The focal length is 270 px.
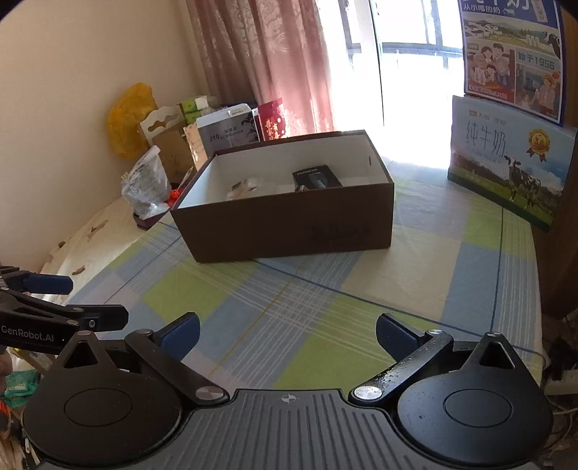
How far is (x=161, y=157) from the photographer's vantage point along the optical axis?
129.1 cm

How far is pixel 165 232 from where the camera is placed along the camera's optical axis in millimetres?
581

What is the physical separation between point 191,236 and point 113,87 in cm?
168.0

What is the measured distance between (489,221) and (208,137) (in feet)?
2.036

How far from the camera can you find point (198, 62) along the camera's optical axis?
1671 millimetres

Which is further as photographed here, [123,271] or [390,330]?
[123,271]

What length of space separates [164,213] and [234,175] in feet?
2.263

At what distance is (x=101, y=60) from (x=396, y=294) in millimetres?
2031

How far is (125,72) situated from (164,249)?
1.662 metres

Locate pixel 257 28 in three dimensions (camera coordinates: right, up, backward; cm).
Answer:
(-19.3, 136.7, -124.2)

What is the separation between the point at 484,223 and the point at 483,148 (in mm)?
153

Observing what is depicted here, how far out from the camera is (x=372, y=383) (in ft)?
0.200

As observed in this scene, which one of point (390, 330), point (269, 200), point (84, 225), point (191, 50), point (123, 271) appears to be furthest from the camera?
point (191, 50)

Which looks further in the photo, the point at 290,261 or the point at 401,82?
the point at 401,82

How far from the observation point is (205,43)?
1.505 m

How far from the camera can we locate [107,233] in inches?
49.26

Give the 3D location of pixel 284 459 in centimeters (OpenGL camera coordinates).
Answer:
(-0.1, -3.8, -3.8)

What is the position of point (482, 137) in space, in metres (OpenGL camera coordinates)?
(0.380, 0.221, -0.395)

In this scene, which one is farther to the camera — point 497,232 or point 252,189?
point 252,189

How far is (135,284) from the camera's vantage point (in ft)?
1.505

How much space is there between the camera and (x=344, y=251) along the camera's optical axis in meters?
0.425

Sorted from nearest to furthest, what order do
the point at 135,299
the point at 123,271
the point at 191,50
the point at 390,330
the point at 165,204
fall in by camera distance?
1. the point at 390,330
2. the point at 135,299
3. the point at 123,271
4. the point at 165,204
5. the point at 191,50

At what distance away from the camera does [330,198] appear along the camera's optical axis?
14.17 inches
